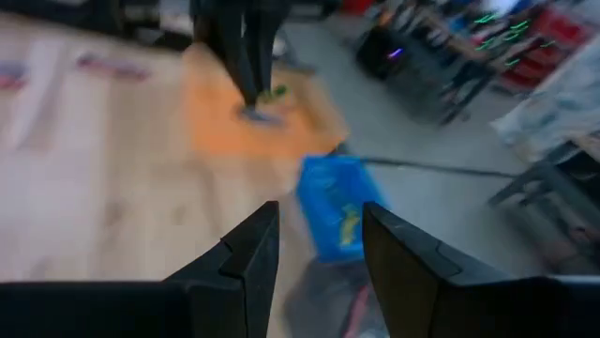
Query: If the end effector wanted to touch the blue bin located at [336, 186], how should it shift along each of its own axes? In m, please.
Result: 0.051 to the right, then 0.152 down, then 0.365 forward
